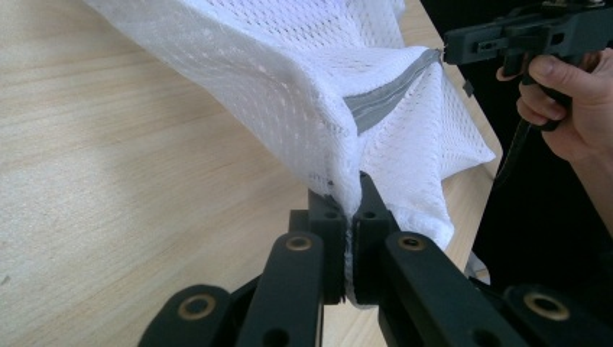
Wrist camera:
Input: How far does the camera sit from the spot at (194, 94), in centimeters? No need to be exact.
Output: 15 cm.
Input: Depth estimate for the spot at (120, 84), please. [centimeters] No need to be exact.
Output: 13 cm.
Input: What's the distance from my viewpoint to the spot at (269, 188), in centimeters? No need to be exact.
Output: 16 cm.
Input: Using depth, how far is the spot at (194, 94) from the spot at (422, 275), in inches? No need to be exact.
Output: 5 in.
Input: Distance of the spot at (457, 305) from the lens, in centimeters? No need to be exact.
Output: 5 cm.
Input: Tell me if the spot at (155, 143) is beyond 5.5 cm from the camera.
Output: Yep.
